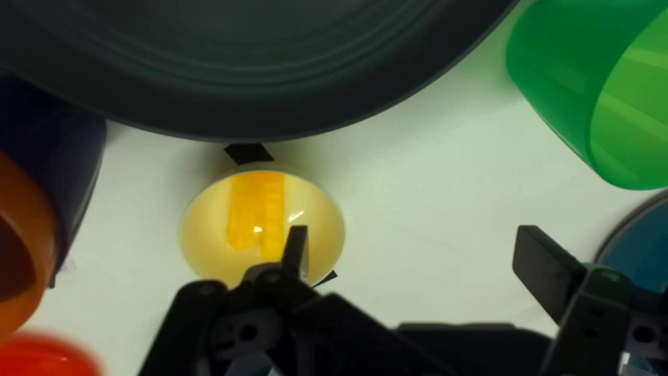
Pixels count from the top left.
What is the distance between the white bowl at <320, 224> and pixel <127, 320>, measured point to point? Answer: The direct distance between the white bowl at <320, 224> and pixel <127, 320> works out to 15.3 cm.
Which one is more distant from the lens: pixel <534, 27> or the white bowl at <320, 224>? Answer: Of the pair pixel <534, 27> and the white bowl at <320, 224>, the one farther out is the white bowl at <320, 224>.
Find the distance between pixel <174, 337> and the camera. Answer: From where the picture was taken, pixel <174, 337> is about 9.1 cm away.
Let me know the depth of pixel <127, 320>. Answer: The distance from the camera to pixel <127, 320> is 25.8 cm.
How far off is pixel <57, 251> from pixel <174, 337>? Answer: Between pixel <174, 337> and pixel <57, 251>, the distance is 5.8 cm.
Depth estimate for pixel <57, 251>, please. Answer: Seen from the camera, pixel <57, 251> lies at a depth of 11.9 cm.
How far is pixel <74, 54> from where the picture was taken? Answer: In this image, the depth of pixel <74, 54> is roughly 14.8 cm.
How far is pixel <577, 149> from where the picture was taken? Answer: In camera coordinates, pixel <577, 149> has a depth of 14.1 cm.
